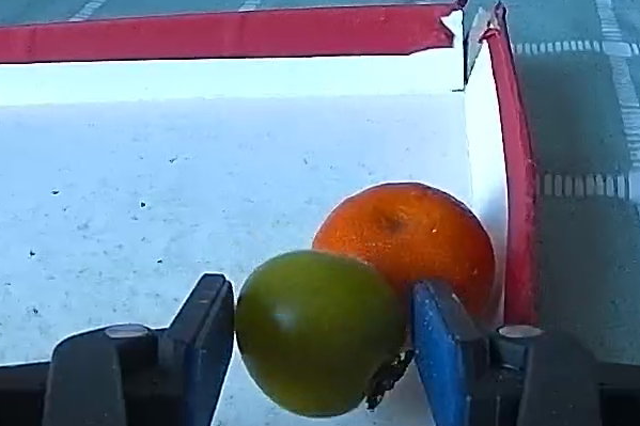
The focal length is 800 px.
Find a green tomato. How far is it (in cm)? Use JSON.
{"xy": [322, 328], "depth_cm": 13.5}
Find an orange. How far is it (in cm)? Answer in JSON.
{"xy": [411, 232], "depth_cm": 18.6}
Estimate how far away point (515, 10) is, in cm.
37.6
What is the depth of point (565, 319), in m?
0.199
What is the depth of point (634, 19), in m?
0.357
